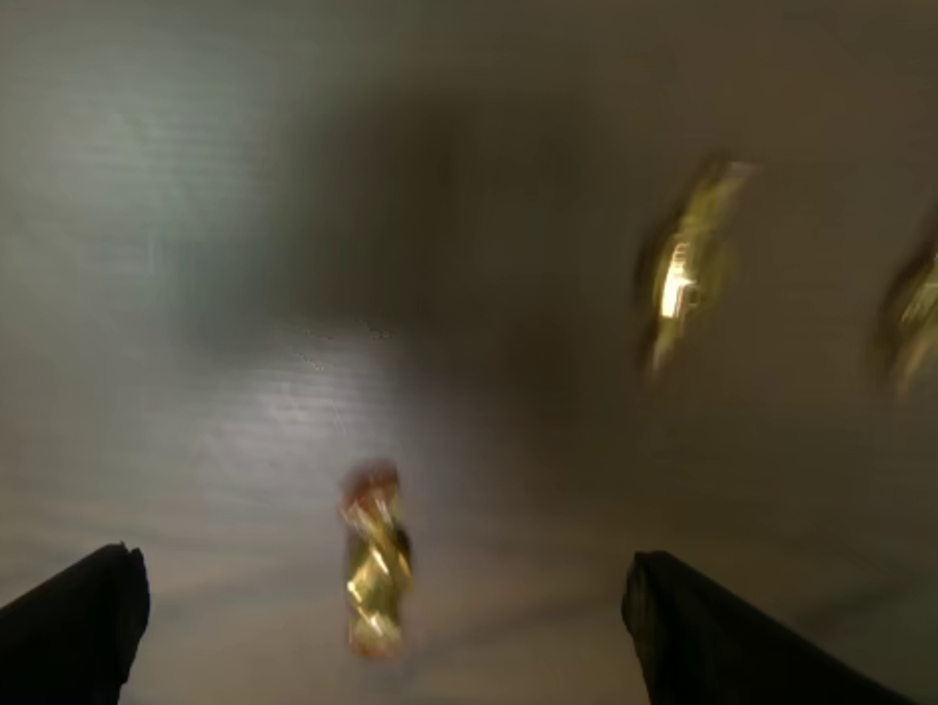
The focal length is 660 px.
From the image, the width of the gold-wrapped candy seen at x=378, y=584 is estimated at 2.0cm.
